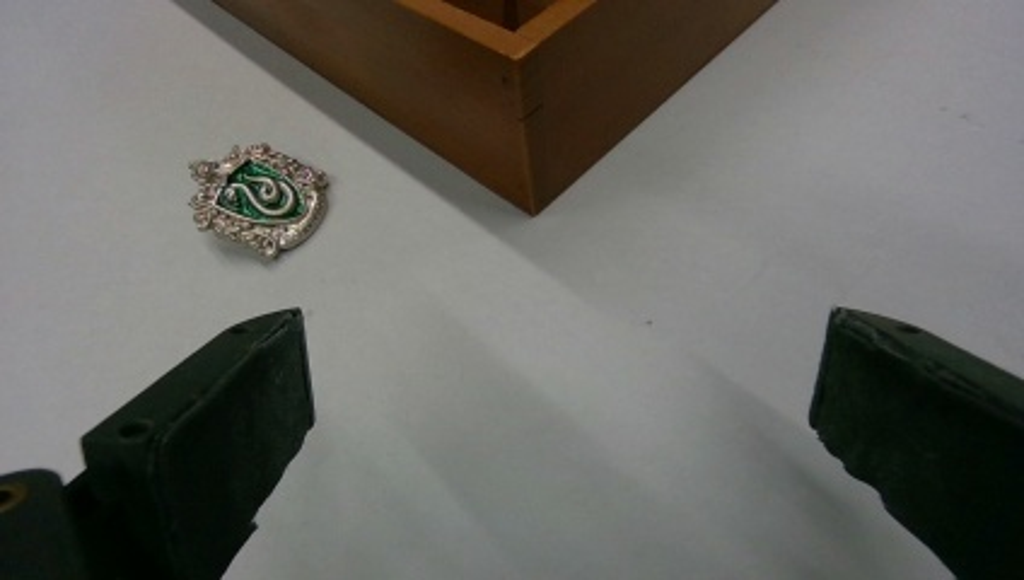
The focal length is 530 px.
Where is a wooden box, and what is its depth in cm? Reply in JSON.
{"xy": [518, 80], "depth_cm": 10.8}
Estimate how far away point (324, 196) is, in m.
0.158
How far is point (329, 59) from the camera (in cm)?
17.5
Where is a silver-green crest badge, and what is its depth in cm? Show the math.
Location: (257, 201)
Endpoints: (188, 167), (317, 222)
Span in the image = sqrt((317 - 188)**2 + (222 - 167)**2) = 140 px
Actual span ~ 4.0 cm
Distance = focal length * actual span / span in the image = 530 * 4.0 / 140 = 15.1 cm
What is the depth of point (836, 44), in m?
0.171
